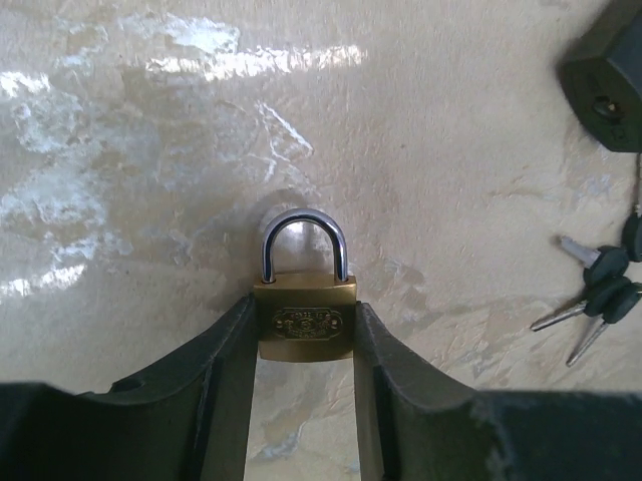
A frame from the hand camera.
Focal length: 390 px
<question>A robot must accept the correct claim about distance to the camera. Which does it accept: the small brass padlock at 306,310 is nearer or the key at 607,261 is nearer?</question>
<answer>the small brass padlock is nearer</answer>
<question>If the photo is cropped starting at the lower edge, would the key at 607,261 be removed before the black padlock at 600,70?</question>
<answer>yes</answer>
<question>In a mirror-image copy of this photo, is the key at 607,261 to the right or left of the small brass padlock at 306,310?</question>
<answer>left</answer>
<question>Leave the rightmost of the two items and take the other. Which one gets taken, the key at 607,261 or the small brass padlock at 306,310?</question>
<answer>the small brass padlock</answer>
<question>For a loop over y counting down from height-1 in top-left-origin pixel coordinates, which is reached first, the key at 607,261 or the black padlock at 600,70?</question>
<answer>the key</answer>
